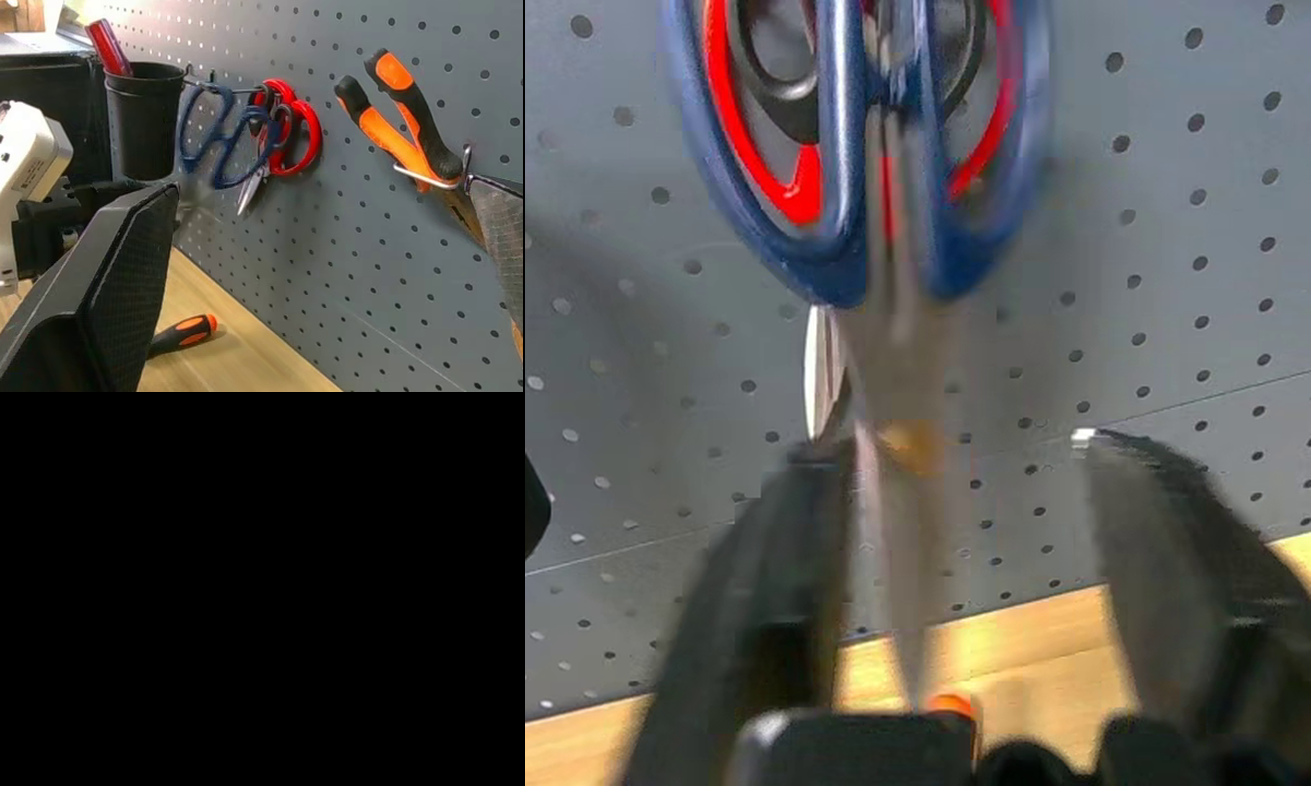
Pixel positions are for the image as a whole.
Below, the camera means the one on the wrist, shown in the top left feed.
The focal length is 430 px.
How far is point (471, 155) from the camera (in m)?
0.286
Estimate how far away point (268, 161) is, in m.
0.434
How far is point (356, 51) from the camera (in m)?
0.334
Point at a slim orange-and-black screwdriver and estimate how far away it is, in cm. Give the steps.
Pixel: (181, 334)
Edges: (177, 322), (185, 348)
Span in the image = sqrt((185 - 177)^2 + (348 - 322)^2) = 27 px
True span ≈ 2.8 cm
Distance from the camera = focal length * true span / span in the image = 430 * 2.8 / 27 = 44.6 cm
